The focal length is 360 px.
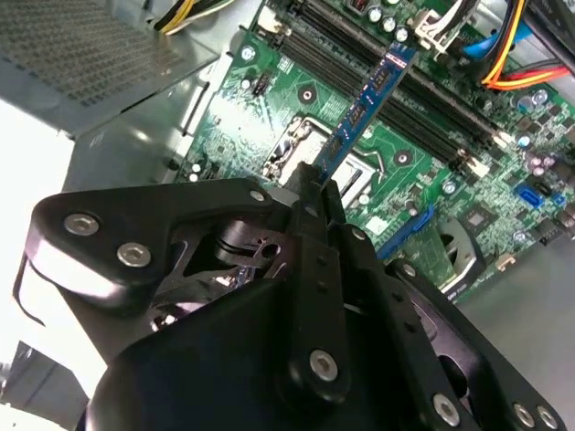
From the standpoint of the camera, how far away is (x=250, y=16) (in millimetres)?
214

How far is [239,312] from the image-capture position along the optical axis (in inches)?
3.03

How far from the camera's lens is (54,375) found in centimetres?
19.1

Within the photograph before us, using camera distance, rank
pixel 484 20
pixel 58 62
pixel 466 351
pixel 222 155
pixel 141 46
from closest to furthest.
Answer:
pixel 466 351 → pixel 58 62 → pixel 141 46 → pixel 484 20 → pixel 222 155

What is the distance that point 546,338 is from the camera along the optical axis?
22.2 cm

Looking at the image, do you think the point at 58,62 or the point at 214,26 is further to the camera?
the point at 214,26

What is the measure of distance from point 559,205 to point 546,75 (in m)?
0.12

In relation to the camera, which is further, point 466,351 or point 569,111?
point 569,111

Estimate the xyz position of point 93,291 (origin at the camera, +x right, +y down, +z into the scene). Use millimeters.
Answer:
(-37, 15, 69)

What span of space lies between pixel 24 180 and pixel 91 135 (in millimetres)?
25

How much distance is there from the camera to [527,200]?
0.23 meters

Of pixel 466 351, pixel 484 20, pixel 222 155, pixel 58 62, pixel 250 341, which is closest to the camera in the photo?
pixel 250 341

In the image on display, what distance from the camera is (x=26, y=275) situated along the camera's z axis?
0.07 meters

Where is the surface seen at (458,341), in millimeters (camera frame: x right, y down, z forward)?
(48, 36, 102)

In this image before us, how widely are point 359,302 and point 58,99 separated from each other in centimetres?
10.9

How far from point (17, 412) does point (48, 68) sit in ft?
0.49

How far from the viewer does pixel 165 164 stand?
25.4 centimetres

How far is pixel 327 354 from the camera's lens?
68 millimetres

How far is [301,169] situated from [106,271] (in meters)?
0.10

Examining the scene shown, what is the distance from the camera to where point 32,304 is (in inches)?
3.05

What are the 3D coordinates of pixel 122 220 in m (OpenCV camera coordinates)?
(-0.036, 0.001, 0.079)

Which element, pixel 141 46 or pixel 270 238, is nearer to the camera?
pixel 270 238

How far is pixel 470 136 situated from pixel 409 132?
0.04 metres
